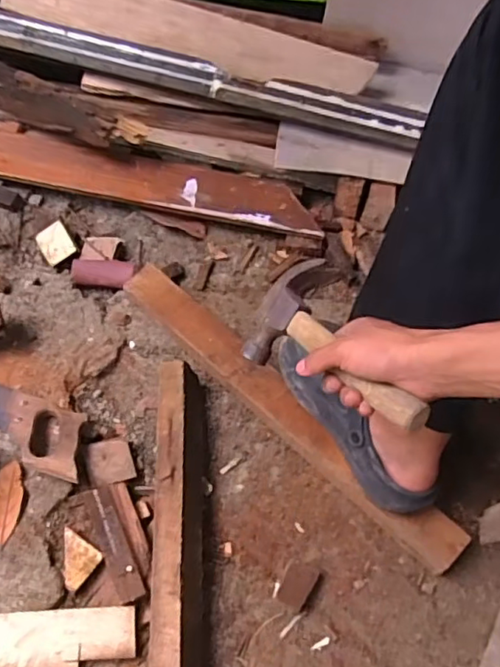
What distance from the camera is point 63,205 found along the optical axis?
96.0 cm

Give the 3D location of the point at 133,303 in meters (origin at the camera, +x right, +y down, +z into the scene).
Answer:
(-0.177, -0.042, 0.866)

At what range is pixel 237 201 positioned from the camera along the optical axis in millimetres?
941

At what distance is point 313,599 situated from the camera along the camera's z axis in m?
0.698

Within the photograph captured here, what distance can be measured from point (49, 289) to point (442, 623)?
2.318 ft

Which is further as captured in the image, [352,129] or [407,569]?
[352,129]

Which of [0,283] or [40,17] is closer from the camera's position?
[0,283]

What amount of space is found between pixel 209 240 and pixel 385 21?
0.501 metres

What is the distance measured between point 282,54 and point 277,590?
823 millimetres

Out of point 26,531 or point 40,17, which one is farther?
point 40,17

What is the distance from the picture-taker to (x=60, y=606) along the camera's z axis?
26.14 inches

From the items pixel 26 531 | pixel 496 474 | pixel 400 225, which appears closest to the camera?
pixel 400 225

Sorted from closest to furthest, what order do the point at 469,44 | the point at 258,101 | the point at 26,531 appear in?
the point at 469,44, the point at 26,531, the point at 258,101

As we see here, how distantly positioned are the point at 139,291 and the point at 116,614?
43.9cm

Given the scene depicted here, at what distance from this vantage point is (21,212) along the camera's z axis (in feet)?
3.126

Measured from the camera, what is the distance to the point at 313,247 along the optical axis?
3.064ft

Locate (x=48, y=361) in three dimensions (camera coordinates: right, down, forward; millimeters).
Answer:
(-291, 41, 816)

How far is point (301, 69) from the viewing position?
3.296 feet

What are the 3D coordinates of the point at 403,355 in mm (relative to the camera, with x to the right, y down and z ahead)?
(118, 19, 469)

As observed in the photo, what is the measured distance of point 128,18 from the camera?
39.14 inches

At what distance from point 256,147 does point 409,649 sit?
76.5cm

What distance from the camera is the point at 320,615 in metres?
0.692

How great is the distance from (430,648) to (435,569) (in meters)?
0.093
